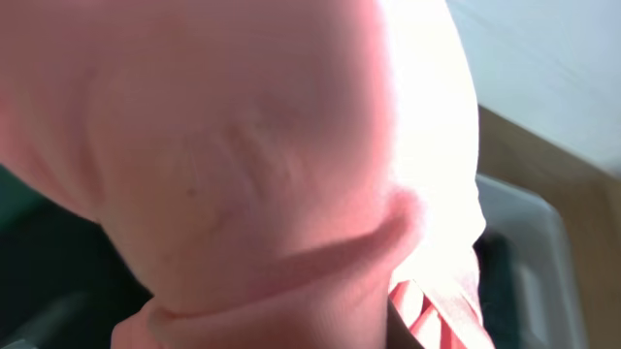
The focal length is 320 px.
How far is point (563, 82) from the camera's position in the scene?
639 mm

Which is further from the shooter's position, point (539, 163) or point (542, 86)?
point (539, 163)

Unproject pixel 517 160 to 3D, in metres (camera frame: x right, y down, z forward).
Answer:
(0.474, -0.034, 0.724)

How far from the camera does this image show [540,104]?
708mm

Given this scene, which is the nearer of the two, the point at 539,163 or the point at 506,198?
the point at 506,198

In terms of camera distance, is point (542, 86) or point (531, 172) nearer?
point (542, 86)

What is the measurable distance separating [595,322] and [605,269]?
168 mm

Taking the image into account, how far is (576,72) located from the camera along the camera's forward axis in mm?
608

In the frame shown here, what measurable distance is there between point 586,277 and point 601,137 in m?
0.403

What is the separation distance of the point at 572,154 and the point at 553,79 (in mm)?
381

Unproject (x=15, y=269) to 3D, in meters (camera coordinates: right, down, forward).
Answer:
(-0.226, 0.072, 0.237)

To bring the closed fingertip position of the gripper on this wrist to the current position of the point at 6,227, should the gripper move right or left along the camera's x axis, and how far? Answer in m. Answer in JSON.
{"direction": "left", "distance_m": 0.235}

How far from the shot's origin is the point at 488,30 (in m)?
0.516

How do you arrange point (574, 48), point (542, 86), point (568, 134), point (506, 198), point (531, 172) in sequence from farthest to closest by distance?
point (568, 134) → point (531, 172) → point (542, 86) → point (574, 48) → point (506, 198)

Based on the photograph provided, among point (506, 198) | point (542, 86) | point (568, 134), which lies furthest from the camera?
point (568, 134)

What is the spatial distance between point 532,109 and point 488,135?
0.461ft

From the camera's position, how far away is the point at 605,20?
0.497m

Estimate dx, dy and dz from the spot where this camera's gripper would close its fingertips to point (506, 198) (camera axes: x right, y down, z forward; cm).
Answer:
(27.5, -0.1, 34.7)

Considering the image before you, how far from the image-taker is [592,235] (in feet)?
2.573

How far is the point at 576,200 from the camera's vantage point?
806 millimetres

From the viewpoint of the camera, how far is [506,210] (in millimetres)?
442

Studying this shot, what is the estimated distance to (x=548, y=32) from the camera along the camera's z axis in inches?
20.37

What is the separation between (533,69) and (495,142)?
165 mm

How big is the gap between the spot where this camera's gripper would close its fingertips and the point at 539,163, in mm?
876

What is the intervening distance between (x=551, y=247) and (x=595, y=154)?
714 millimetres

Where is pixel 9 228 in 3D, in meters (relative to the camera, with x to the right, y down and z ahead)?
(-0.236, 0.041, 0.242)
